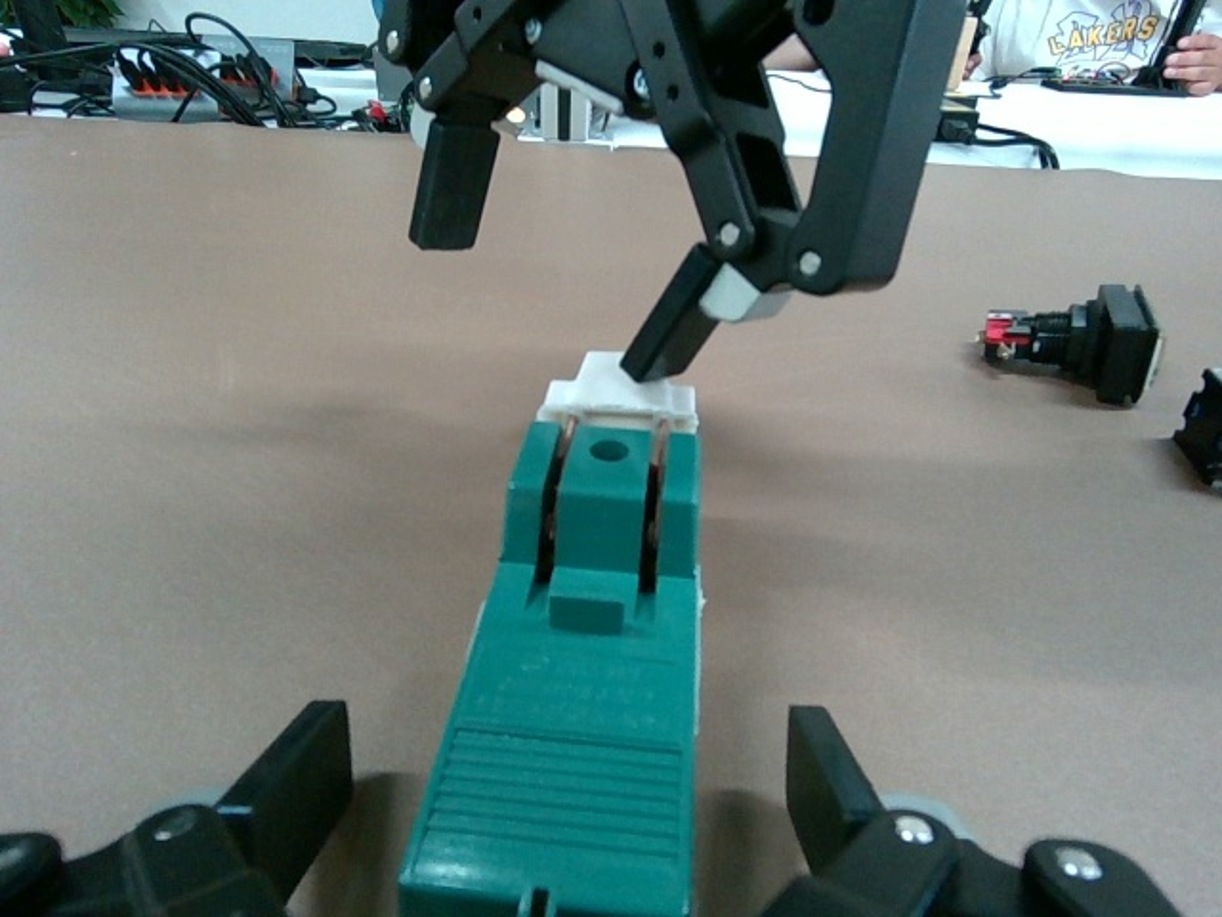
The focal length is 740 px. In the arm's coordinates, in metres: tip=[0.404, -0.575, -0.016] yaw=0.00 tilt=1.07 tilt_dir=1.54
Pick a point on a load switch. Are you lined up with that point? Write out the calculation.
Load switch: pixel (594, 631)
Going straight down, the gripper lands at: (570, 746)
Offset right in the image ≈ 0.004 m
Offset up in the image ≈ 0.000 m
Image right, in the arm's axes = (cos(yaw), sin(yaw)) = (cos(0.00), sin(0.00)) = (1.000, 0.000)
Image up, in the arm's axes = (-sin(yaw), cos(yaw)) = (0.000, 1.000)
Move = offset right × image right + offset up × image up = 0.004 × (1.000, 0.000) + 0.000 × (0.000, 1.000) = (0.004, 0.000) m
Target = tip + move = (0.404, -0.575) + (0.004, 0.000) = (0.408, -0.575) m
Length of the move = √(0.004² + 0.000²) = 0.004 m
Lined up (within 0.02 m)? 0.004 < 0.02, so yes
